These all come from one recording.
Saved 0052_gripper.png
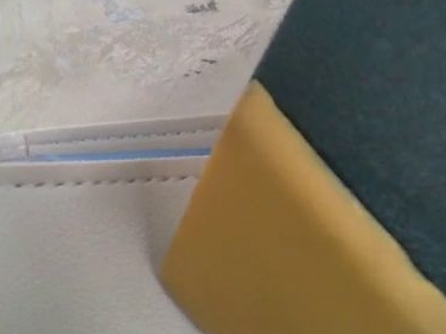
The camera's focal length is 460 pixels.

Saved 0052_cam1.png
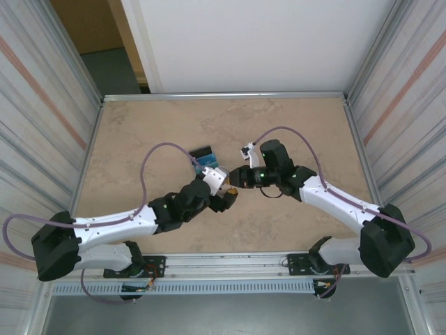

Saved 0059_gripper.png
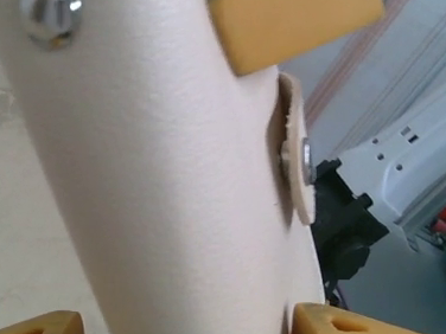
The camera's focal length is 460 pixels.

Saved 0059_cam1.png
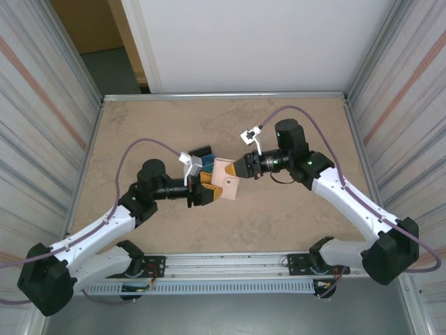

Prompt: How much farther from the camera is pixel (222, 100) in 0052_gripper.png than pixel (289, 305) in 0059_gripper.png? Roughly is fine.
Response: 26 cm

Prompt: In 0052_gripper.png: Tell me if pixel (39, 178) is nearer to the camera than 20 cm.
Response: yes

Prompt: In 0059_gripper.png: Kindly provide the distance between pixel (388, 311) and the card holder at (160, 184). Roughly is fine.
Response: approx. 60 cm

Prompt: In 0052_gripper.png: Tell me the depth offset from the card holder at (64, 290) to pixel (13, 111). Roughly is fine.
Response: approx. 27 cm

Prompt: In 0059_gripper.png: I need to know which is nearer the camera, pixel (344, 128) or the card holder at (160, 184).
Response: the card holder at (160, 184)

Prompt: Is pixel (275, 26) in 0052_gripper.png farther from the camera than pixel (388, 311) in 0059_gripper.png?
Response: no

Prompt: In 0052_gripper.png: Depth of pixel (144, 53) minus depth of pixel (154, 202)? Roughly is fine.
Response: approx. 31 cm

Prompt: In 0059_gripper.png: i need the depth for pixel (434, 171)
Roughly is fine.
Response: approx. 41 cm

